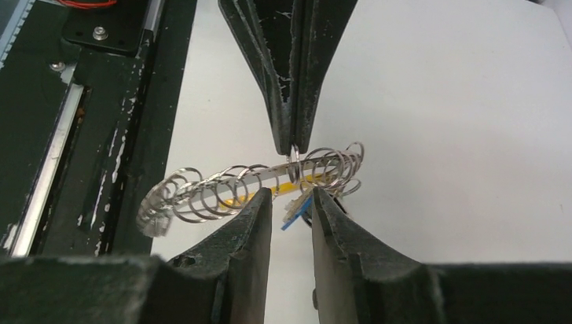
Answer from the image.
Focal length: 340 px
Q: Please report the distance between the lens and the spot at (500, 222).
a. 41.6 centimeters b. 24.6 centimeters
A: a.
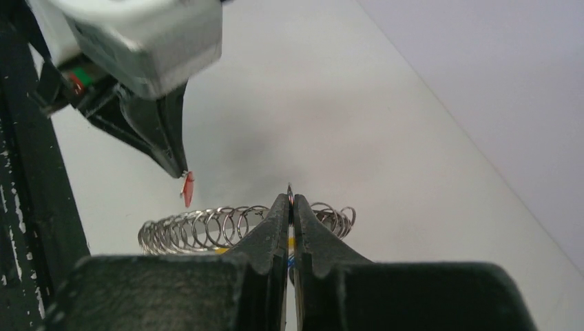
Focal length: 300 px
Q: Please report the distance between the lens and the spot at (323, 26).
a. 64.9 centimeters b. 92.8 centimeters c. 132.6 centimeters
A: a.
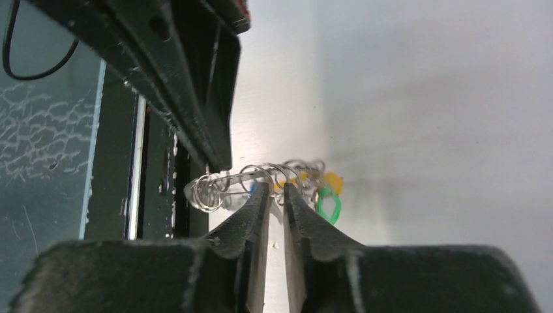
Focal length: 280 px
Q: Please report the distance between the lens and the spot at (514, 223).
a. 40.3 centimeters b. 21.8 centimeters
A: b.
